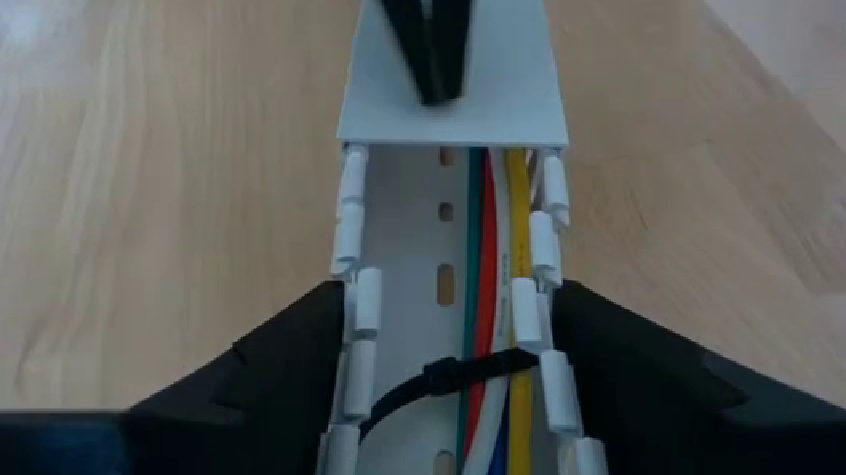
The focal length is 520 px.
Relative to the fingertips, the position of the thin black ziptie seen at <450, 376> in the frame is lower.
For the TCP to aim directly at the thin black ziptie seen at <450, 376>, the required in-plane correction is 0 centimeters left and 2 centimeters down.
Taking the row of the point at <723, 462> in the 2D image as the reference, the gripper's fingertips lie above it.
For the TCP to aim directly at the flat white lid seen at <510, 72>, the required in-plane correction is 2 centimeters right and 4 centimeters up.
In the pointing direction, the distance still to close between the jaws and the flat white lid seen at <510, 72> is 4 centimeters.
